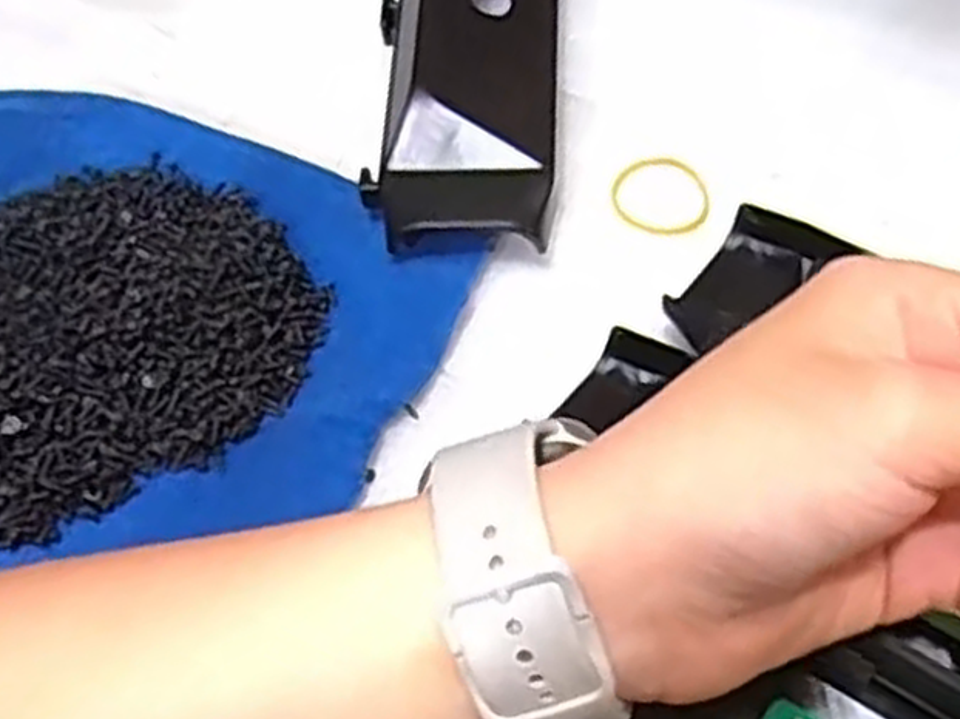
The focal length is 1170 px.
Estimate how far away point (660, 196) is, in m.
0.35
